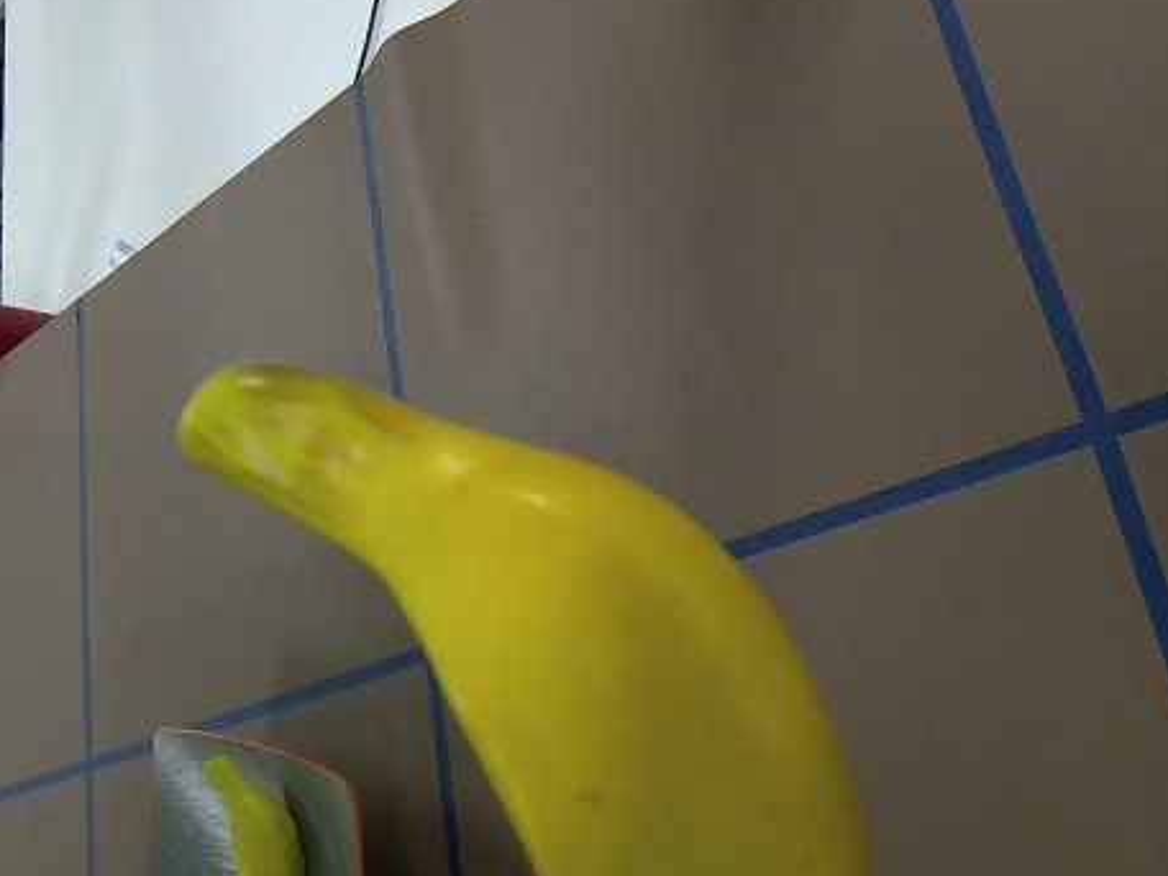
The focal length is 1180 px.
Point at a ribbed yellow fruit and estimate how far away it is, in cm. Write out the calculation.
Position in the image: (631, 695)
Edge pixels: (464, 726), (713, 541)
Apparent size = √((713 - 464)² + (726 - 541)²) = 310 px
Real size ≈ 3.7 cm
Distance = focal length · real size / apparent size = 1180 · 3.7 / 310 = 14.1 cm
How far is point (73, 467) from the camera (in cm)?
101.3
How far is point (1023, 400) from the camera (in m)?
0.487
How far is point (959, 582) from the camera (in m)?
0.492
